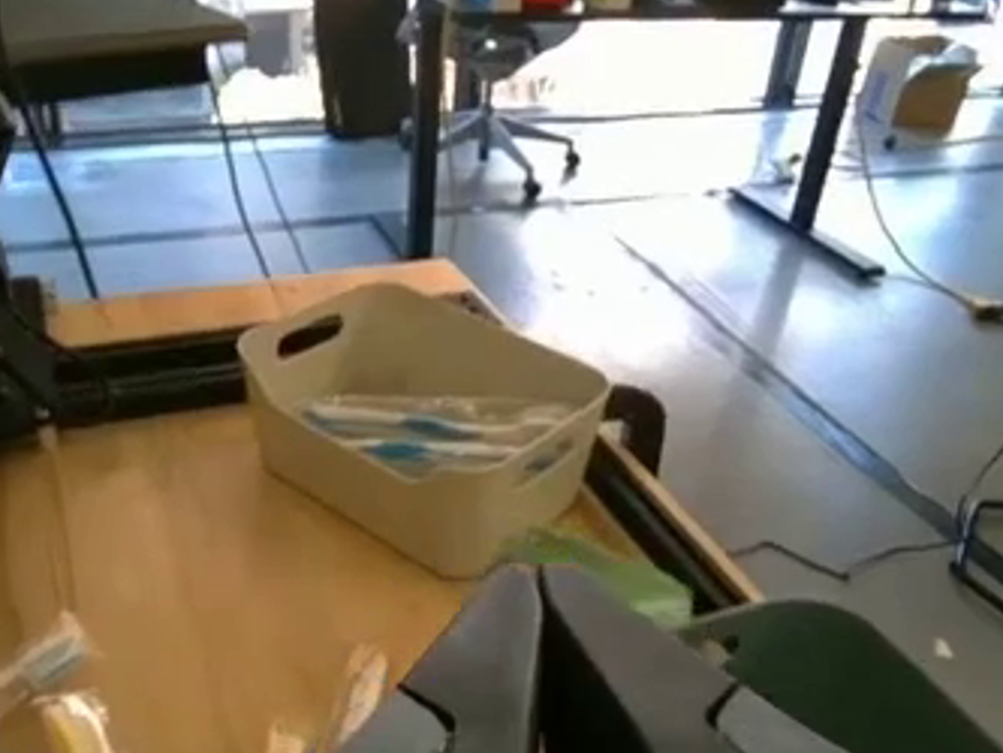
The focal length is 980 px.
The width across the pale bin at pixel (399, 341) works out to 0.224 metres.
